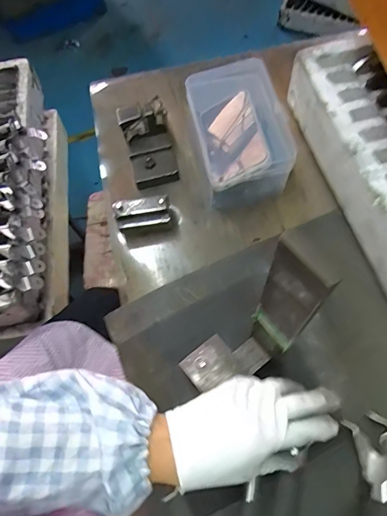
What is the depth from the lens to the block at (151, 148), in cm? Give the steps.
Edge pixels: (138, 104), (161, 184)
Physical size across the view ≈ 11.7 cm
Apparent size = √((161 - 138)² + (184 - 104)²) = 83 px
Focal length ≈ 410 px
Distance from the camera = focal length · physical size / apparent size = 410 · 11.7 / 83 = 57.8 cm
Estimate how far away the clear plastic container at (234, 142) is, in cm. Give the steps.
Edge pixels: (227, 64), (259, 200)
Physical size across the view ≈ 19.4 cm
Apparent size = √((259 - 227)² + (200 - 64)²) = 140 px
Distance from the camera = focal length · physical size / apparent size = 410 · 19.4 / 140 = 56.8 cm
